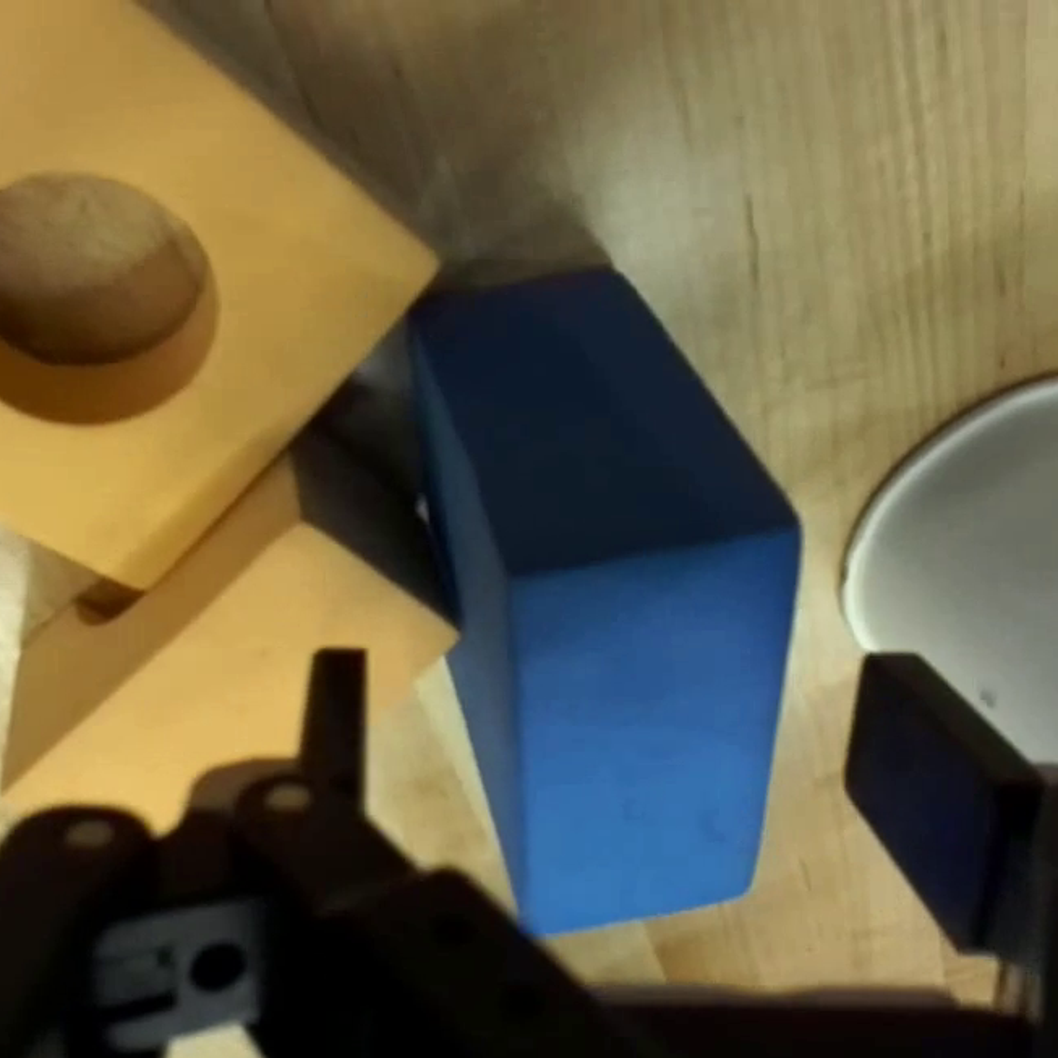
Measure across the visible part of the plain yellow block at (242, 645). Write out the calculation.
Physical span ≈ 8.6 cm
Edge pixels: (16, 807), (419, 520)
Span in the image = sqrt((419 - 16)^2 + (807 - 520)^2) = 495 px
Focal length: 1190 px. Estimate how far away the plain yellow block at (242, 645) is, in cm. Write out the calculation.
Depth = focal length * physical span / span in the image = 1190 * 8.6 / 495 = 20.7 cm
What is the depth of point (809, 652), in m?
0.277
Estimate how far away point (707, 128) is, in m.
0.191
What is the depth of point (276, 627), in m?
0.190
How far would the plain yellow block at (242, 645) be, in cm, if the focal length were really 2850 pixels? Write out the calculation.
Depth = focal length * physical span / span in the image = 2850 * 8.6 / 495 = 49.5 cm
